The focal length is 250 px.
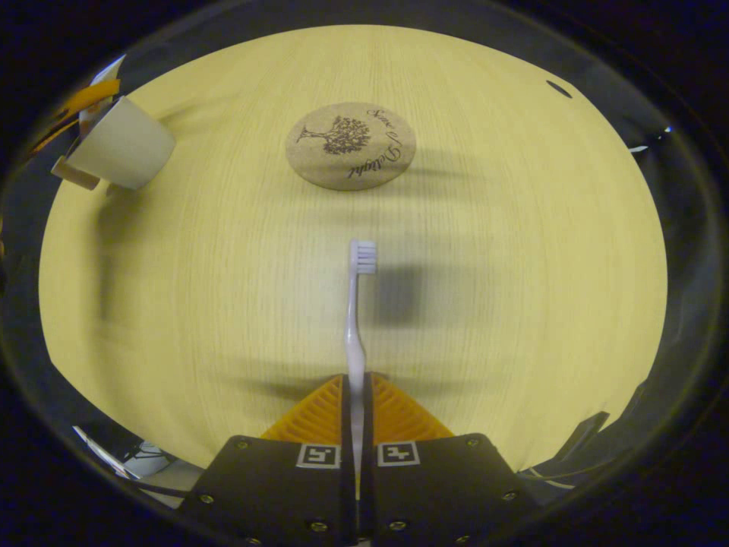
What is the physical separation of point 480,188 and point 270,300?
16.6 cm

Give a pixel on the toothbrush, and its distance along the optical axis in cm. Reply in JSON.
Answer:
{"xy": [357, 357], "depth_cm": 13.8}

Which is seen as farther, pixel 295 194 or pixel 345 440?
pixel 295 194

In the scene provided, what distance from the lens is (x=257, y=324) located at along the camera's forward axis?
0.143 meters

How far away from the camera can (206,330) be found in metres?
0.142

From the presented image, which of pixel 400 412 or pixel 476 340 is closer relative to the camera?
pixel 400 412

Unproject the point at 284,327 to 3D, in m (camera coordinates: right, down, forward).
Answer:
(-0.050, 0.038, 0.143)

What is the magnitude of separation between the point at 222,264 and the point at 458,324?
0.531 feet

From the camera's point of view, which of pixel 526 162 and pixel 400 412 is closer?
pixel 400 412

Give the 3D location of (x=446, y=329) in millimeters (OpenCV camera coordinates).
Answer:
(51, 39, 142)

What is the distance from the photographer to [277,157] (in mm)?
152

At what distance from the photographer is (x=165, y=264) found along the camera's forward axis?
146 millimetres

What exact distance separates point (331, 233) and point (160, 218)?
15.5 centimetres

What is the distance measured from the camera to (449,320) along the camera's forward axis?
143 mm

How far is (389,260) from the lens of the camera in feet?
0.480

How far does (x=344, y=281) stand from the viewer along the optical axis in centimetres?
14.5

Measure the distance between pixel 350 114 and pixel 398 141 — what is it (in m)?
0.049

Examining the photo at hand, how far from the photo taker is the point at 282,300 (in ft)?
0.473
